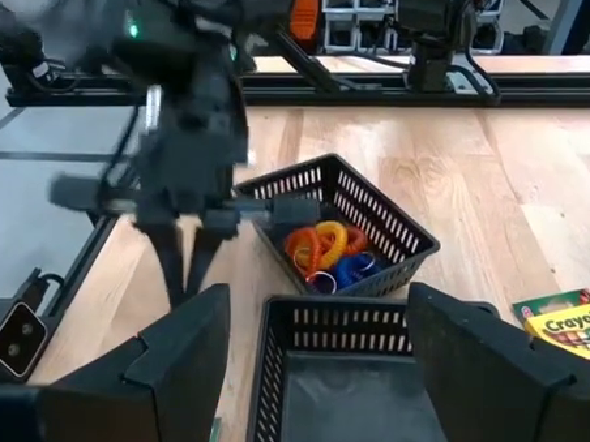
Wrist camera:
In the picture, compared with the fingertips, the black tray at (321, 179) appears higher.
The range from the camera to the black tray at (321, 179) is 43.8 cm.
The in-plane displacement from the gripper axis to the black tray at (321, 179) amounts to 3.6 cm right and 5.1 cm down.
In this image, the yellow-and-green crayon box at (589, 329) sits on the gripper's right.
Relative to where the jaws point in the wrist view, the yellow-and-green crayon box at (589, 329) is 12.6 cm down.
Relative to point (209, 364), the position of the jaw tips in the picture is higher.
